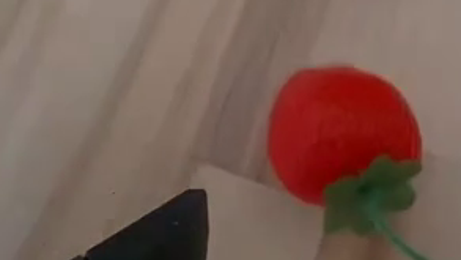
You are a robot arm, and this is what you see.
How much is the width of the small red fruit?
Answer:
Approximately 37 millimetres.
Compute the depth of the small red fruit in camera coordinates.
Answer:
It's 123 millimetres away.
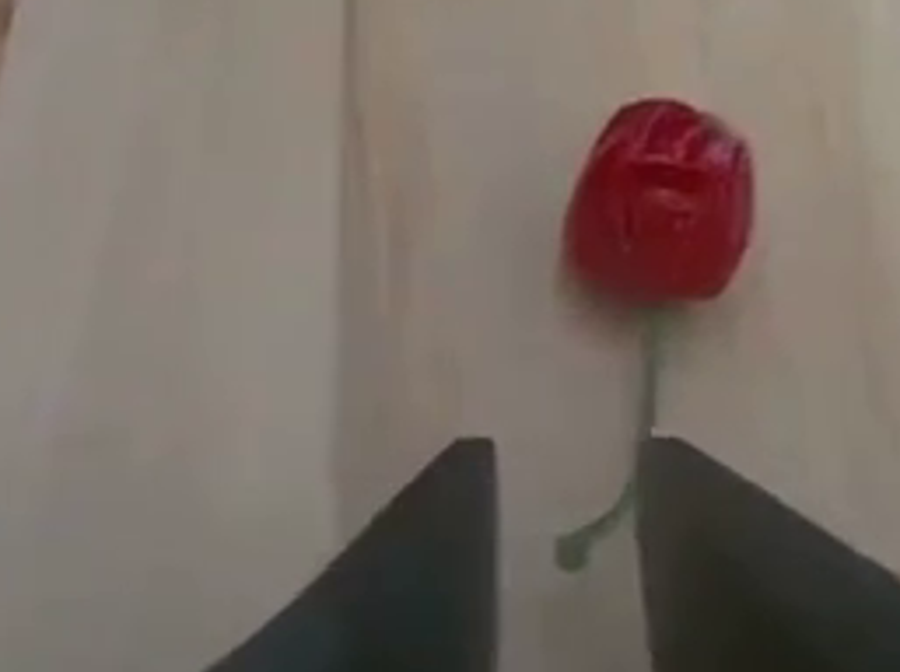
How much is the width of the red berry at <667, 187>?
Answer:
Approximately 21 millimetres.
Compute the depth of the red berry at <667, 187> in camera coordinates.
Answer:
It's 132 millimetres away.
